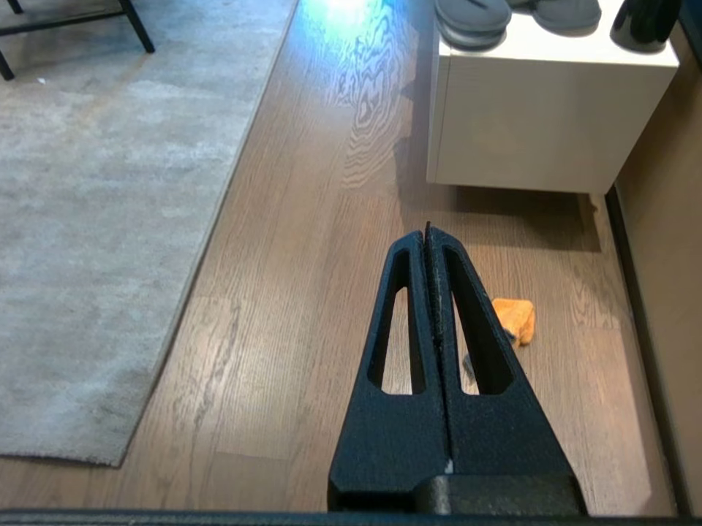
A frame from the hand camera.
- Looking at this photo, is pixel (399, 53) or pixel (657, 344) farther from where the picture was taken?
- Pixel (399, 53)
- Is pixel (655, 453) nearer the camera than pixel (508, 203) is? (yes/no)
- Yes
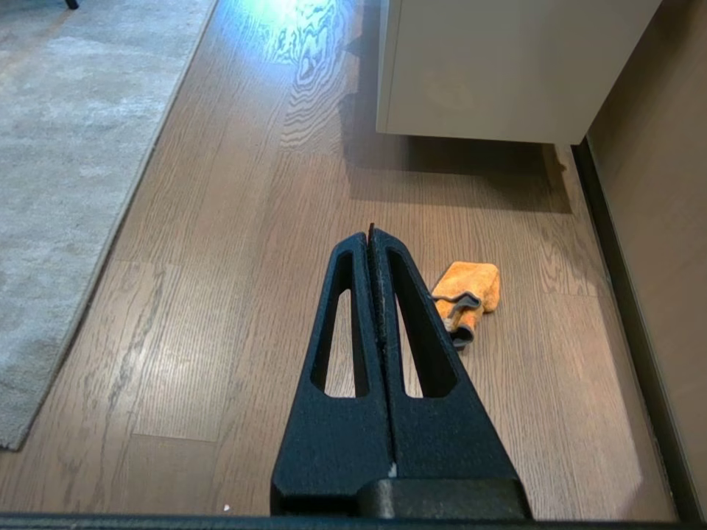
- Looking at this photo, is pixel (104, 361) or pixel (272, 205) farther from where the picture was taken?
- Pixel (272, 205)
